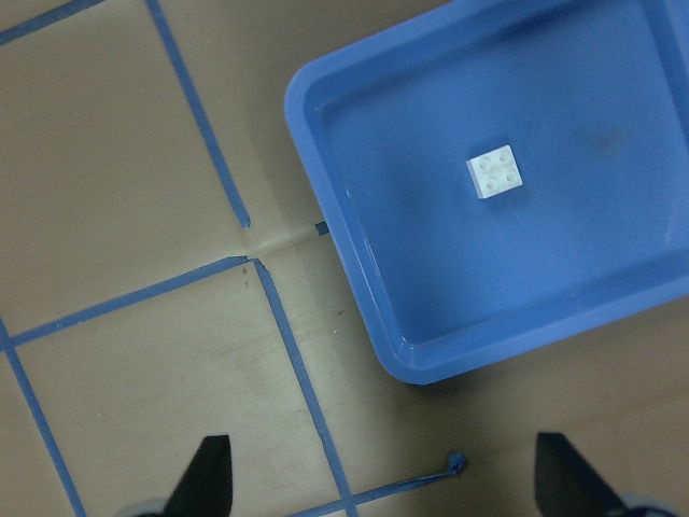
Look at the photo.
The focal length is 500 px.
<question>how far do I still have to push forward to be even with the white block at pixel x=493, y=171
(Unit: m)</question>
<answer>0.244m along the approach axis.</answer>
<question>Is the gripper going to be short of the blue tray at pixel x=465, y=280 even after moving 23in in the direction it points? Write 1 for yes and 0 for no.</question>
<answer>0</answer>
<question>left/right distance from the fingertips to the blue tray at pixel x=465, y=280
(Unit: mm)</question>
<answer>Roughly 85mm to the right for the blue tray at pixel x=465, y=280.</answer>
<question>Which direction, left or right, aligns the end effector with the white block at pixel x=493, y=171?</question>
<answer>My answer: right.</answer>
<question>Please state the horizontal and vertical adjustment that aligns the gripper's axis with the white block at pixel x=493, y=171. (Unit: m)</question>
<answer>To center the white block at pixel x=493, y=171 on the tool axis, the gripper moves 0.100m to the right and 0.100m up.</answer>
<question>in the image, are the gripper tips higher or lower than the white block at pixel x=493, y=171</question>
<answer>In the image, the gripper tips appear lower than the white block at pixel x=493, y=171.</answer>
